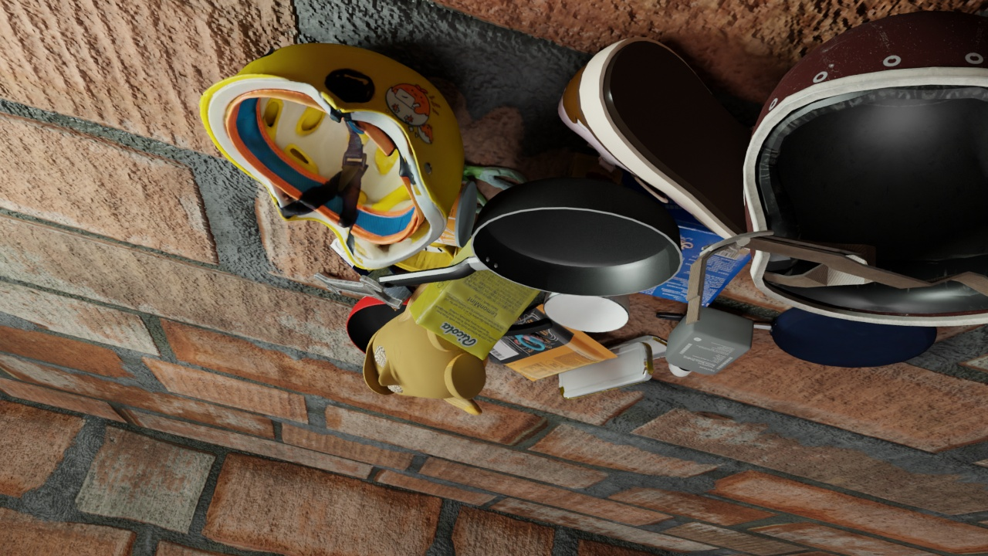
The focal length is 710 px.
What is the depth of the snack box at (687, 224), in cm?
78.5
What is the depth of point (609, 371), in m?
1.117
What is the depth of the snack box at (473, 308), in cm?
88.6
